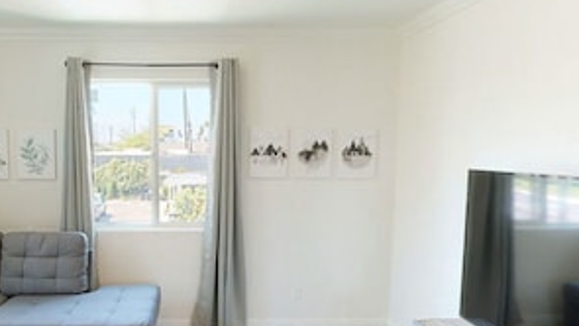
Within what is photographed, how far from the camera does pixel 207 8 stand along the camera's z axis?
3.19 meters

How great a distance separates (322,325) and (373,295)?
48 cm

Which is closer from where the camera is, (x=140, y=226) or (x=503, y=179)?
(x=503, y=179)

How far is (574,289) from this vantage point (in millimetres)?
2067

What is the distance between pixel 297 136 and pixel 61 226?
6.49ft

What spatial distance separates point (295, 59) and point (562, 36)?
1851 millimetres

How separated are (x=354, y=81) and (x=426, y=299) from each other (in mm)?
1700

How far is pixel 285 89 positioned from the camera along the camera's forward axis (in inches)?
153

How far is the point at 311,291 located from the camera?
13.1 ft

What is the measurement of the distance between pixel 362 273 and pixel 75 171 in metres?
2.43

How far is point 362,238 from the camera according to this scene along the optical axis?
4.05 meters

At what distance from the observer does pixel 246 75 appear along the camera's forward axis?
3.82m

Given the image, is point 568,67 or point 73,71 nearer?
point 568,67

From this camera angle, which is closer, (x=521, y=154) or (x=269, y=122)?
(x=521, y=154)

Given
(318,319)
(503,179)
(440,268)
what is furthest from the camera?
(318,319)

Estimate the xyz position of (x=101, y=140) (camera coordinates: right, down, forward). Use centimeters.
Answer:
(-152, -18, 367)

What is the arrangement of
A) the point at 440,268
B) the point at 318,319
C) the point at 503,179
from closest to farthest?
1. the point at 503,179
2. the point at 440,268
3. the point at 318,319

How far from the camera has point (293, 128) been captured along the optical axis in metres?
3.90

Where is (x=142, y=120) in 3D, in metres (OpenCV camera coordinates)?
(-1.19, -0.33, 3.74)

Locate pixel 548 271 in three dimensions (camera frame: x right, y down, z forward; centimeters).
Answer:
(102, 46, 219)

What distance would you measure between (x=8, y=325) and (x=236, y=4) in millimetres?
2418

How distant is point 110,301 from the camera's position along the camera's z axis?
10.0ft

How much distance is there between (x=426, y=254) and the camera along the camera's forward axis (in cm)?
355
